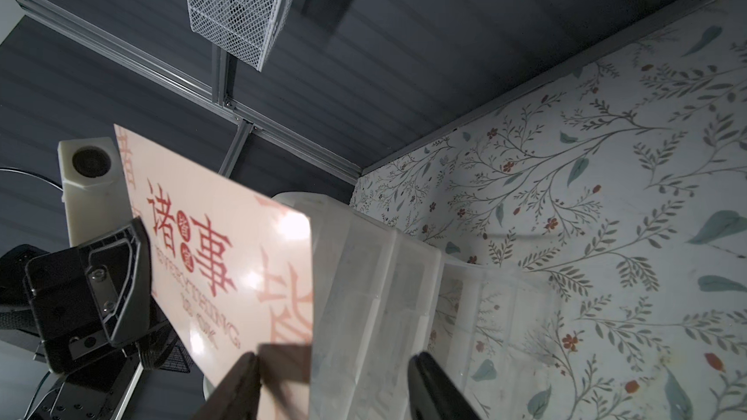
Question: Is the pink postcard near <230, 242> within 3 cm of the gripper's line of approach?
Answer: No

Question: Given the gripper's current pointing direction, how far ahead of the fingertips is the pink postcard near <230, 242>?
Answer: Approx. 13 mm

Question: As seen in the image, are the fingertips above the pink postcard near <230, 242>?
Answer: No

